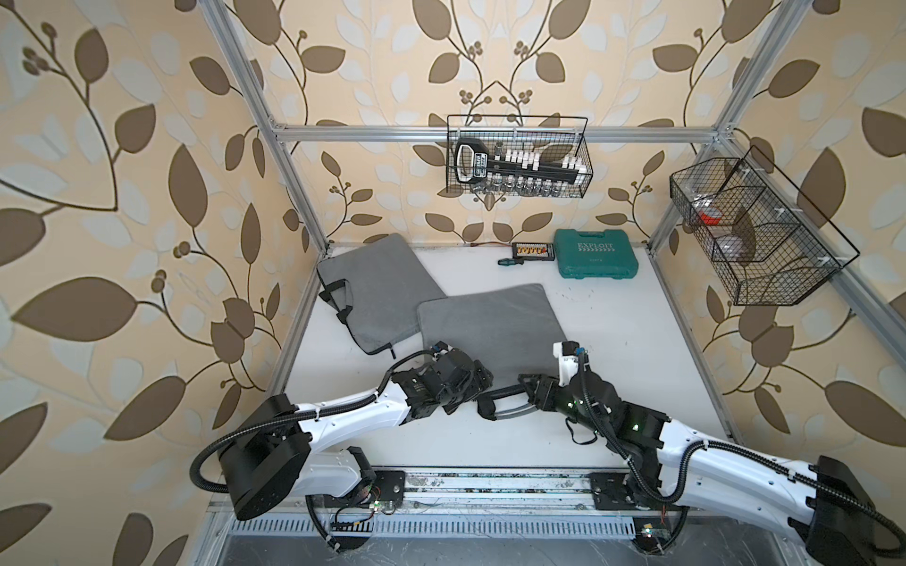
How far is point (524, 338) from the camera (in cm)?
95.2
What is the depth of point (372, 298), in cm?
104.0
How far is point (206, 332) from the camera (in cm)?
73.7
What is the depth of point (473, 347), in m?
0.949
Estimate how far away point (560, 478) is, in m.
0.782
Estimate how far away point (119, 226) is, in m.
0.555
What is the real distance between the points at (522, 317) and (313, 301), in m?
0.656
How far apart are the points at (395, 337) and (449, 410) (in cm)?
30.1
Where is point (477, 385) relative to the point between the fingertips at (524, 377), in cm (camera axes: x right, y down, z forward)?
-10.8, 0.7, -4.2
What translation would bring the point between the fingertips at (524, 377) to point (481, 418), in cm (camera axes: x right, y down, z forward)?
-9.6, 12.1, 6.8
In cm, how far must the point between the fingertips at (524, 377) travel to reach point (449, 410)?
18.2
